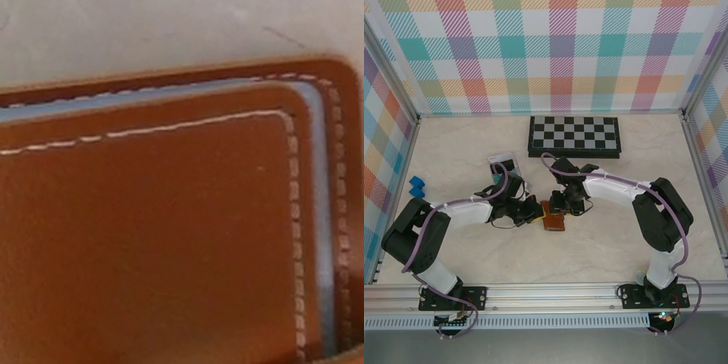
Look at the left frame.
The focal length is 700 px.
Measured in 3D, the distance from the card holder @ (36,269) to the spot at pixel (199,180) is 0.024 metres.
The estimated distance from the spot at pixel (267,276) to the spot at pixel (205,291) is 0.009 metres.
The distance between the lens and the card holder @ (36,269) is 0.091 metres.
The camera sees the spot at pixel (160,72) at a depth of 0.106 metres.
